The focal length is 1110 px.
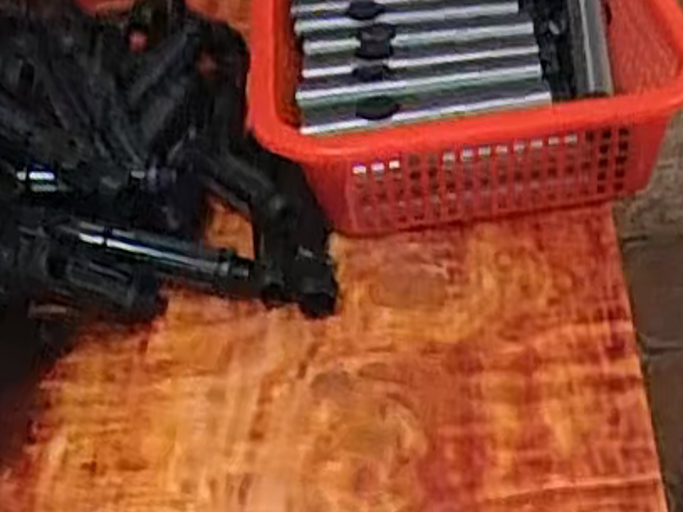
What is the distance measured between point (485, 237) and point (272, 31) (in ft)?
0.573

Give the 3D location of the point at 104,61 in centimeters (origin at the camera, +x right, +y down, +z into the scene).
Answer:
(-14.4, -11.9, 69.4)

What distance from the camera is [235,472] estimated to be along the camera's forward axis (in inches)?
21.40

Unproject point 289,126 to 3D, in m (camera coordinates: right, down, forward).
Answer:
(-0.027, -0.068, 0.590)

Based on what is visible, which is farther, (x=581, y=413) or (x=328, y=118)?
(x=328, y=118)

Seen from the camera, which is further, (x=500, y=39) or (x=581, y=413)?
(x=500, y=39)

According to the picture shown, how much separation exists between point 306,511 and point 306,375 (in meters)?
0.080

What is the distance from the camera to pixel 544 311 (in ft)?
1.923

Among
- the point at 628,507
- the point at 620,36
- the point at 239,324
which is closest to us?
the point at 628,507

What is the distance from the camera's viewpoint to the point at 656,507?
490 millimetres

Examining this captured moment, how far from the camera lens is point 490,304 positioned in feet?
1.973

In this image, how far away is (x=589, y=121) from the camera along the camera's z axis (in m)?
0.577

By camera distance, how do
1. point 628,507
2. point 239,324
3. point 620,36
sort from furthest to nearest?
point 620,36
point 239,324
point 628,507

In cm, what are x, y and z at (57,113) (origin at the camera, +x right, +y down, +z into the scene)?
(-16.2, -8.2, 65.6)

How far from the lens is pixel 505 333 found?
0.585 m

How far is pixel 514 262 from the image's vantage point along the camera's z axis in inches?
24.31

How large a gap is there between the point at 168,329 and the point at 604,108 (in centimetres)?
26.3

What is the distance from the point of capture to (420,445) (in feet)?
1.757

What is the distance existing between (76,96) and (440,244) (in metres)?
0.231

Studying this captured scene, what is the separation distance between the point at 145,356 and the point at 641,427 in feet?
0.856

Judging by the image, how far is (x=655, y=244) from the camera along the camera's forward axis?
1.556 metres

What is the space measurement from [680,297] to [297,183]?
980mm

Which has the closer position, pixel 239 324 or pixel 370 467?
pixel 370 467
